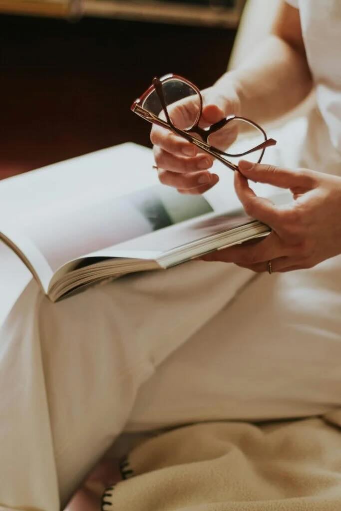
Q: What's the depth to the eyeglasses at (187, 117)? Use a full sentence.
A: The eyeglasses at (187, 117) appear at a camera distance of 86.8 cm.
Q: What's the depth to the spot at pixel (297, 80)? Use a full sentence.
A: The spot at pixel (297, 80) appears at a camera distance of 104.1 cm.
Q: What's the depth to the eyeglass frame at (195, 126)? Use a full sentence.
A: The eyeglass frame at (195, 126) appears at a camera distance of 82.8 cm.
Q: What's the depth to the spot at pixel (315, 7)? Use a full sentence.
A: The spot at pixel (315, 7) appears at a camera distance of 91.9 cm.
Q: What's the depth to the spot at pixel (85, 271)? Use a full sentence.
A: The spot at pixel (85, 271) appears at a camera distance of 75.9 cm.
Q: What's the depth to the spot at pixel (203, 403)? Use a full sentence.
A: The spot at pixel (203, 403) appears at a camera distance of 85.0 cm.
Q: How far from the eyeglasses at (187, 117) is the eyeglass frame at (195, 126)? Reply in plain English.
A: Straight-line distance, the eyeglass frame at (195, 126) to the eyeglasses at (187, 117): 4.3 cm.
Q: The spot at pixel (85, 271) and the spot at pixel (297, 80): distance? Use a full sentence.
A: As the crow flies, the spot at pixel (85, 271) to the spot at pixel (297, 80) is 42.0 cm.
